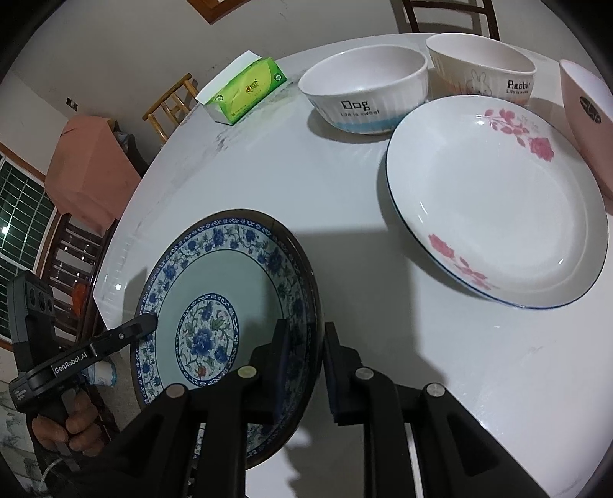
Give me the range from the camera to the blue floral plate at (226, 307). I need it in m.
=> Around 0.17 m.
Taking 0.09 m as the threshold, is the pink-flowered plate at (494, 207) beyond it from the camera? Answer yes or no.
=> Yes
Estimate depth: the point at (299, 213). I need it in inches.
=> I'd estimate 7 in.
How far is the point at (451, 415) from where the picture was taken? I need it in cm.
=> Looks like 5 cm.
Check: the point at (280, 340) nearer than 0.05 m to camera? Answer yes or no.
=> No
